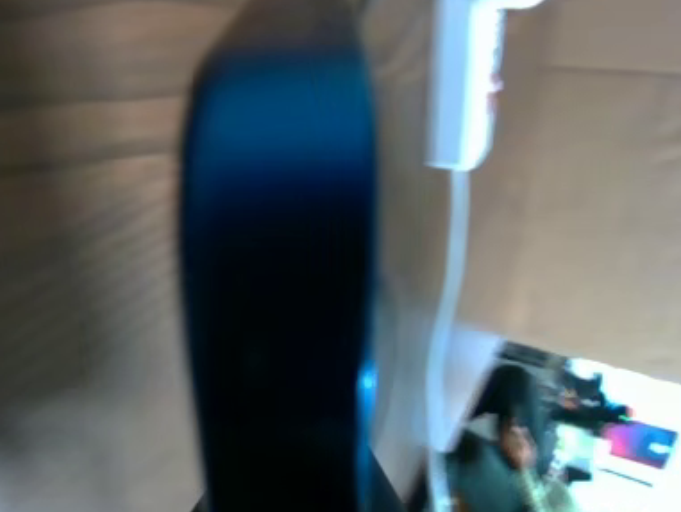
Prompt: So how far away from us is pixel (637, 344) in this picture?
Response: 83.3 centimeters.

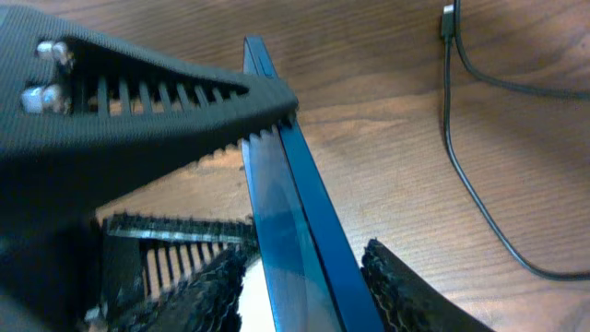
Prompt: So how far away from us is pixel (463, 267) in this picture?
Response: 25.5 centimeters.

